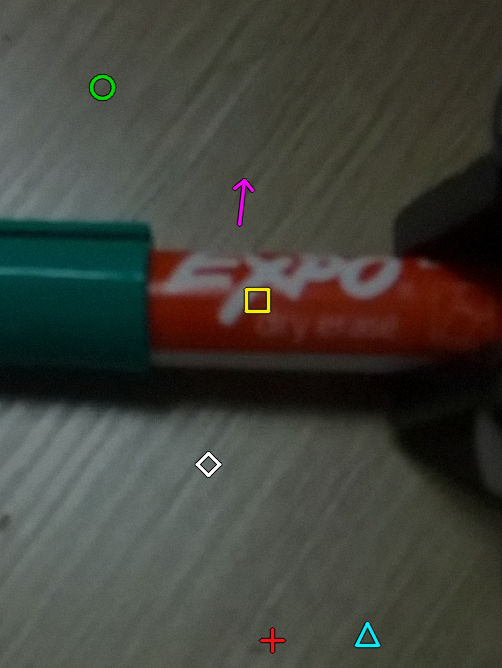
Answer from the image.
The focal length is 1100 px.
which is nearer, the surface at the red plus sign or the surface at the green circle The surface at the red plus sign.
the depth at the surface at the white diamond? 0.174 metres.
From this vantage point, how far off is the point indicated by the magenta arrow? 0.189 metres.
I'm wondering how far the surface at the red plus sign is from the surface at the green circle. 0.095 metres.
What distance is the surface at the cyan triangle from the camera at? 0.165 metres.
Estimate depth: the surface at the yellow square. 0.158 metres.
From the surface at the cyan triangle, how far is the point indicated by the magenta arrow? 0.077 metres.
